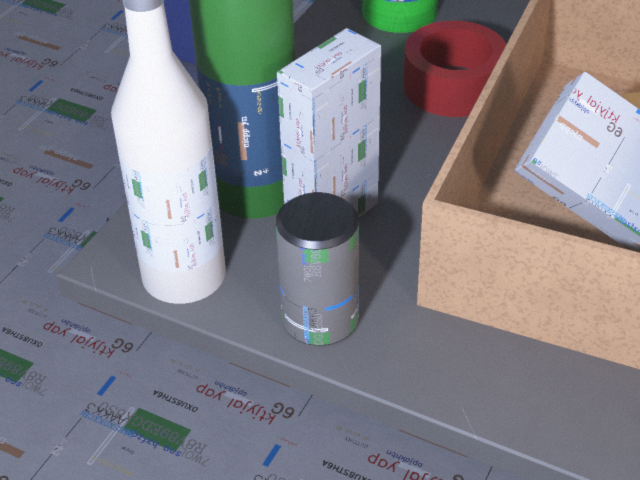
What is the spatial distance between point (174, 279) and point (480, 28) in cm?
46.2

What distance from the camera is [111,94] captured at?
2.317 metres

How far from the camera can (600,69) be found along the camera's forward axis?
122.3cm

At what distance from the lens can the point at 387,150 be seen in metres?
1.145

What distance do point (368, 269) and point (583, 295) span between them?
0.675 feet

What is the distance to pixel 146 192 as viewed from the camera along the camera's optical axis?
2.989 ft

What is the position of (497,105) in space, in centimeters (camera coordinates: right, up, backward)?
(16.7, 12.6, -106.3)

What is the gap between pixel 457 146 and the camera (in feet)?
3.145

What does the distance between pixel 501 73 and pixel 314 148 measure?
20.4cm

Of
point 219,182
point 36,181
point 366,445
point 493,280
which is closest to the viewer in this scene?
point 493,280

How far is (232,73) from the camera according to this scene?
961 mm

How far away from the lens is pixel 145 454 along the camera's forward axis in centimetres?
167.3

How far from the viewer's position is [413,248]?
1.042 metres

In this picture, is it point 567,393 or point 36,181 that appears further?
point 36,181

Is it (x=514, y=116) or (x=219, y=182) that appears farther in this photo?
(x=514, y=116)

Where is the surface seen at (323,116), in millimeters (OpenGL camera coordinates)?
(3, 103, -948)

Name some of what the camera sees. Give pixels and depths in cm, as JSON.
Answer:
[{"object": "can", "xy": [318, 267], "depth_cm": 89.0}]

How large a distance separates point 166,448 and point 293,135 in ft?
2.755
